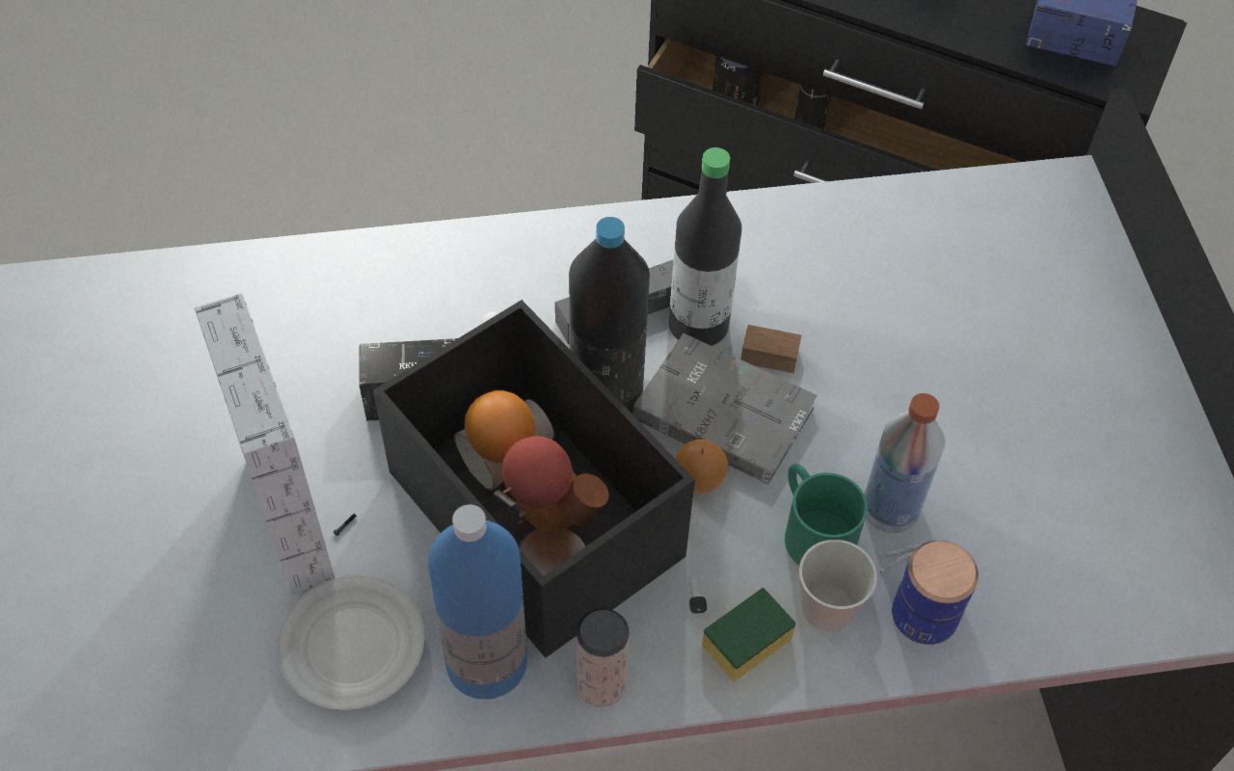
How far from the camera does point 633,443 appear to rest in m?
1.648

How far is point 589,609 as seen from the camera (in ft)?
5.377

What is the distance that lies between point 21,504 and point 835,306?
100.4cm

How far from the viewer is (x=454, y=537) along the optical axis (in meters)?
1.407

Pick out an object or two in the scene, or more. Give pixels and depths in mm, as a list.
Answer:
- plate [350, 642]: 1653 mm
- mug [822, 511]: 1757 mm

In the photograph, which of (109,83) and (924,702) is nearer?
(924,702)

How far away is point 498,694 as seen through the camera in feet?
5.313

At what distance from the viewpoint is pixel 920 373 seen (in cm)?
187.5

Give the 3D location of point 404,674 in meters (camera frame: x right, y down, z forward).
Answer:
(-0.226, 0.307, 1.623)

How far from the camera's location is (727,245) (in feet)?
5.708

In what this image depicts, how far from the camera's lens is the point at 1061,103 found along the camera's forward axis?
221.0 cm

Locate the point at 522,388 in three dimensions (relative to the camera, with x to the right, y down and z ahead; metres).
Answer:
(-0.114, 0.004, 1.836)

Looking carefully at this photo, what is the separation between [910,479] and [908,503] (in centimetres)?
5.3

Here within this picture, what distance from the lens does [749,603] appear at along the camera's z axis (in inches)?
64.93

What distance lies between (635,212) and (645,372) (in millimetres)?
258

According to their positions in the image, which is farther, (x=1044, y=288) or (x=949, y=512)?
(x=1044, y=288)

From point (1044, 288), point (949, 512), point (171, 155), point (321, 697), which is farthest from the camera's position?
point (171, 155)

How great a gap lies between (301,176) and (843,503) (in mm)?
1764
